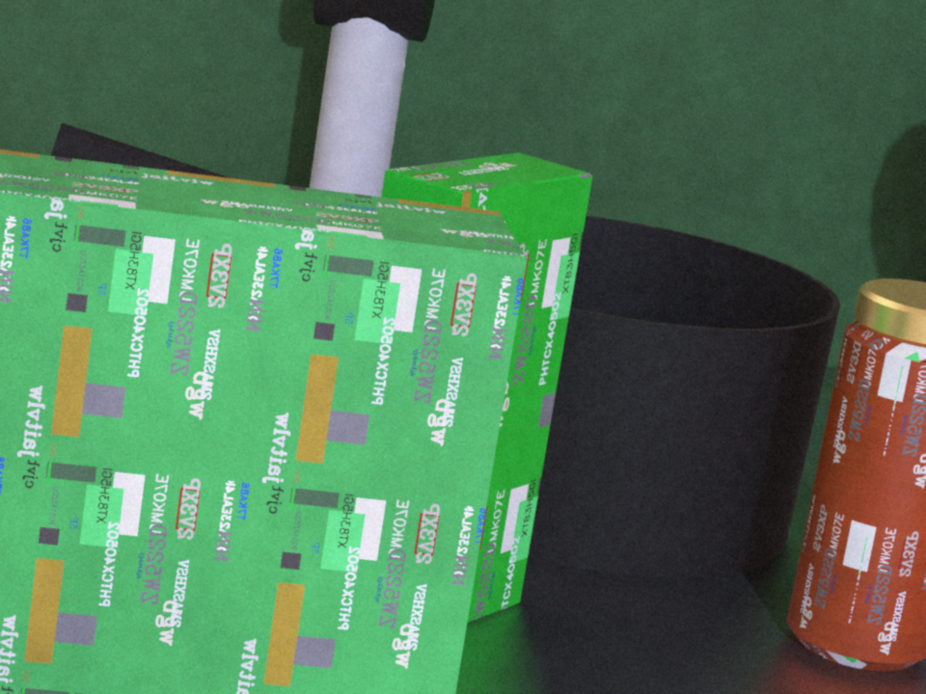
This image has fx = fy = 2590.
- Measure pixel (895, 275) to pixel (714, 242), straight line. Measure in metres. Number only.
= 0.28
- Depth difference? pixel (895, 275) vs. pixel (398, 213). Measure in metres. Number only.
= 0.70
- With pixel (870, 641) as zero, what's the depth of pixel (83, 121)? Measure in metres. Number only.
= 0.39
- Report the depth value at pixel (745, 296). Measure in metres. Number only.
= 1.27
